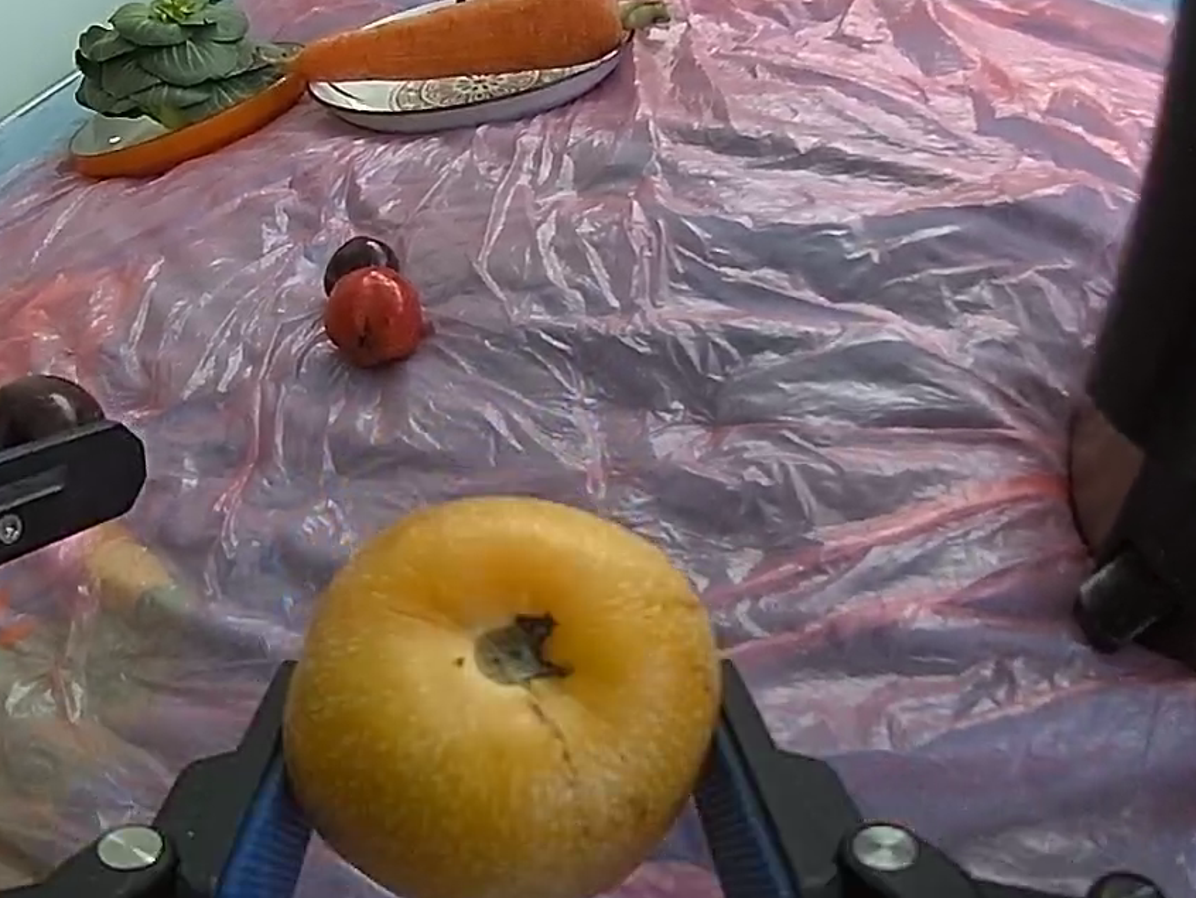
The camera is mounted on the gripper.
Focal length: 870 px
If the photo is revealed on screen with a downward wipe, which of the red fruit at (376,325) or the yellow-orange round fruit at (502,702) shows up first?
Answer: the red fruit
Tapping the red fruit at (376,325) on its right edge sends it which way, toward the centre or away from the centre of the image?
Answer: away from the centre
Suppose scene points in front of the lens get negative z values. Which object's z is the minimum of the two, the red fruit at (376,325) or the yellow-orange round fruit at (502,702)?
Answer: the red fruit
